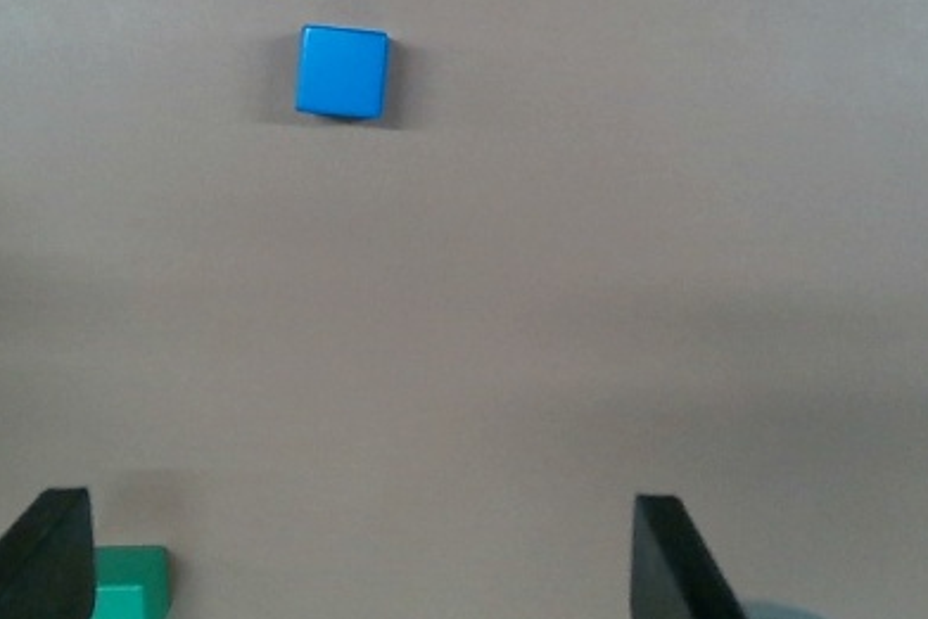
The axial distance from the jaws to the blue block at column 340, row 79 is 38 cm.
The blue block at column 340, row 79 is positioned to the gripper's left.
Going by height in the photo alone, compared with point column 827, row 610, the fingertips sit higher.
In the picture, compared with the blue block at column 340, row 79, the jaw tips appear lower.
